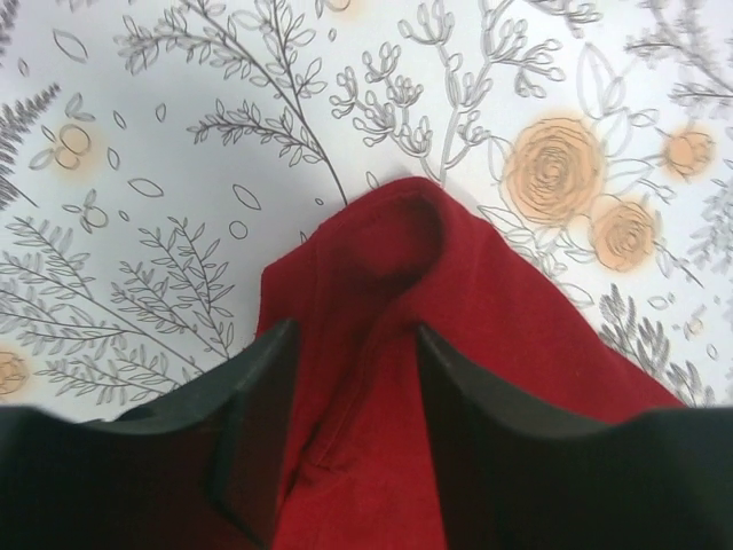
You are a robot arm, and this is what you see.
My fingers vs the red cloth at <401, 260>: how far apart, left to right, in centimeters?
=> Right 1.6 cm
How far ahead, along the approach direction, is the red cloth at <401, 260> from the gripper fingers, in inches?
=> 0.9 in
